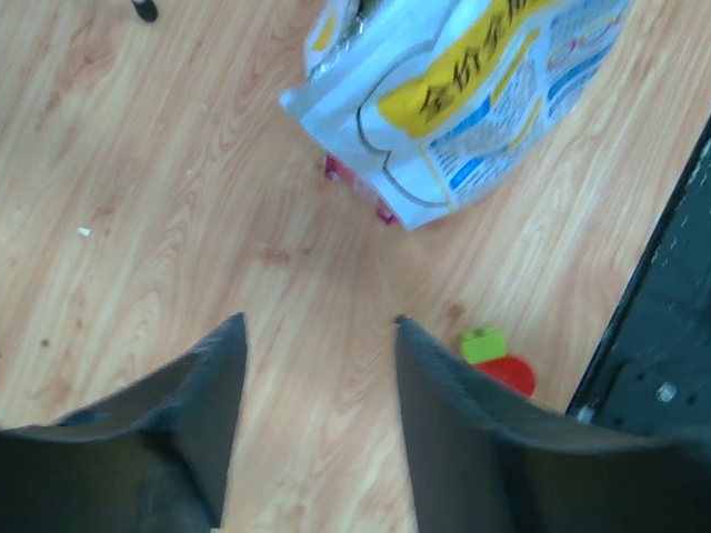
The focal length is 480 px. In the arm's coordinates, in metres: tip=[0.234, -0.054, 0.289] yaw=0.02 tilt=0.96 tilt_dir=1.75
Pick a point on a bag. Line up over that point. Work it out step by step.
Bag: pixel (449, 78)
Spot straight below the gripper: (391, 308)
Gap right in the image ≈ 0.041 m
Gap up in the image ≈ 0.096 m
Image right, in the arm's axes = (cos(yaw), sin(yaw)) = (cos(0.02), sin(0.02)) = (1.000, 0.020)
Image up, in the arm's axes = (-sin(yaw), cos(yaw)) = (-0.020, 1.000)
Move = gap right * image right + gap up * image up = 0.041 * (1.000, 0.020) + 0.096 * (-0.020, 1.000) = (0.039, 0.097) m
New position = tip + move = (0.234, -0.054) + (0.039, 0.097) = (0.273, 0.043) m
Length of the move = sqrt(0.039^2 + 0.097^2) = 0.105 m
Lined up already (within 0.02 m)? 0.105 >= 0.02, so no
